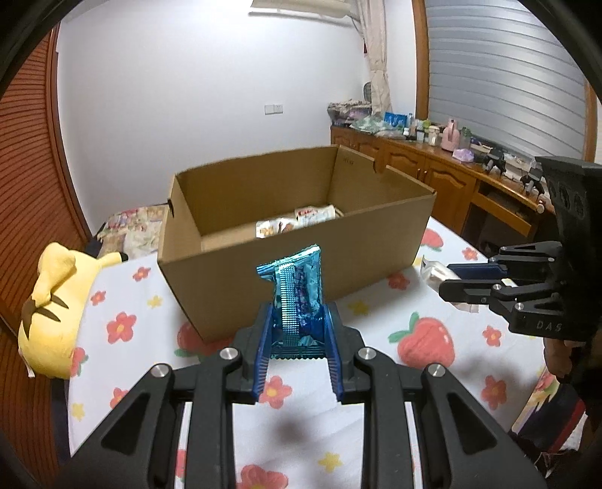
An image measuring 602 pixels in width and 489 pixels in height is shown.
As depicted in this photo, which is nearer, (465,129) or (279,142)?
(465,129)

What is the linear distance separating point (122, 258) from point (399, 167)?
1.704 meters

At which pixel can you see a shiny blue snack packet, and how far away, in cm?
(295,297), 11.5 cm

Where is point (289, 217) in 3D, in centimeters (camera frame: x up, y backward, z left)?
(6.0, -43.2, 1.8)

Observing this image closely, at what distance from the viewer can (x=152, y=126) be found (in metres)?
1.409

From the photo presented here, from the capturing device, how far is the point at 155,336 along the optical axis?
0.227 meters

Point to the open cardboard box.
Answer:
(251, 269)

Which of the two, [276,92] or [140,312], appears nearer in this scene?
[140,312]

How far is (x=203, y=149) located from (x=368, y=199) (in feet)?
6.018

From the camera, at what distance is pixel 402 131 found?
1549mm

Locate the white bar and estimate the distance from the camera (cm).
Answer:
[433,269], 16.8 cm

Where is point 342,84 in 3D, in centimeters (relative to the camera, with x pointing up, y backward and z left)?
(165.9, -185.2, -43.1)

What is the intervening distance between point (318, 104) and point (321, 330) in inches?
90.84

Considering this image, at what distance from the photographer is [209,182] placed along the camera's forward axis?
351 mm

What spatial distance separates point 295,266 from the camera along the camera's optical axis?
0.406 ft

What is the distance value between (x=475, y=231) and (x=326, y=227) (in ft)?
5.184

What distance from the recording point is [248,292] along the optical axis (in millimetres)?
203

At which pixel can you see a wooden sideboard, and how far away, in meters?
(452, 177), 1.102 meters

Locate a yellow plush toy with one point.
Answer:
(57, 301)

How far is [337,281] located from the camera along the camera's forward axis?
0.826 ft

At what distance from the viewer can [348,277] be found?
10.13 inches
